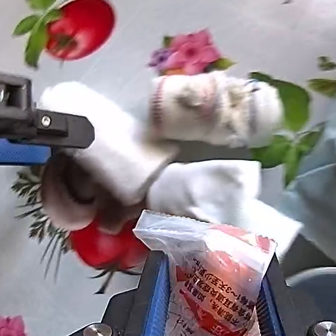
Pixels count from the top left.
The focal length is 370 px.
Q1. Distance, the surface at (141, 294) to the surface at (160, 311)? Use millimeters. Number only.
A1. 8

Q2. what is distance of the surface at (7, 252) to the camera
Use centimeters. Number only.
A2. 25.7

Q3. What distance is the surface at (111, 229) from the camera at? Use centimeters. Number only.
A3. 24.5

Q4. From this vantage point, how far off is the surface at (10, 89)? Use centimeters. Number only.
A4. 13.8

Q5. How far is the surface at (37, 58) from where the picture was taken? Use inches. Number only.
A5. 11.7

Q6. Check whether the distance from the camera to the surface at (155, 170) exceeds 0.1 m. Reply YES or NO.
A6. YES

